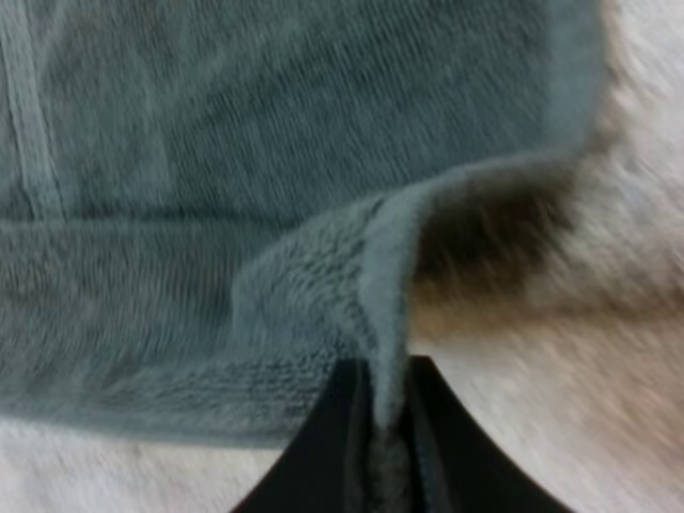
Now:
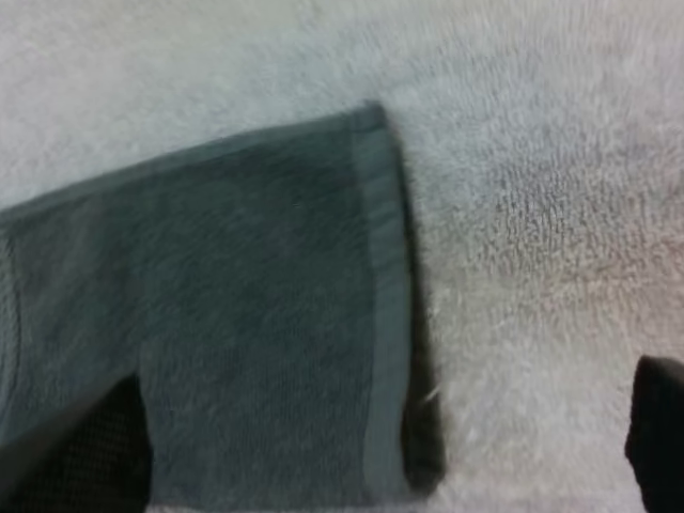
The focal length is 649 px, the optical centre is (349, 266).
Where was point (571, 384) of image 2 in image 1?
out of view
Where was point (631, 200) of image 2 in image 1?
out of view
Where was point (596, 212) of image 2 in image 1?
out of view
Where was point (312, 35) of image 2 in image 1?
out of view
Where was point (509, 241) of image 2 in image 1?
out of view
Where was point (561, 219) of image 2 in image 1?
out of view
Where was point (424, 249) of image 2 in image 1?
out of view
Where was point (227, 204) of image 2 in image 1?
out of view
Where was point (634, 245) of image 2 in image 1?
out of view
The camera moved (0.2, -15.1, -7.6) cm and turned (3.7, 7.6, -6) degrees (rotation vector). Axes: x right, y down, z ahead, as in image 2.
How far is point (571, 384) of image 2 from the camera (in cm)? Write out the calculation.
In image 1: out of view, so can't triangulate
Depth ≈ 21.1 cm
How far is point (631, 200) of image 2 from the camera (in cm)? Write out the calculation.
In image 1: out of view, so can't triangulate
Depth ≈ 20.7 cm
